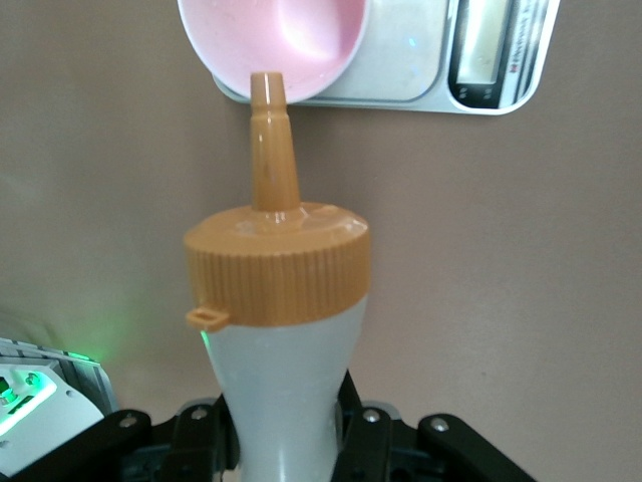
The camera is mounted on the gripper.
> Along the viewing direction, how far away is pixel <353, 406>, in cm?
12.5 cm from the camera.
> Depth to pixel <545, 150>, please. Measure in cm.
25.8 cm, roughly.
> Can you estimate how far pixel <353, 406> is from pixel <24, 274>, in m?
About 0.470 m, straight-line.
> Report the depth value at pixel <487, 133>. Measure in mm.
Estimated at 262 mm.
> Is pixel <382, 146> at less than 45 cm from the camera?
yes
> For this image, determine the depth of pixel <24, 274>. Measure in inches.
Pixel <24, 274> sits about 17.2 in away.
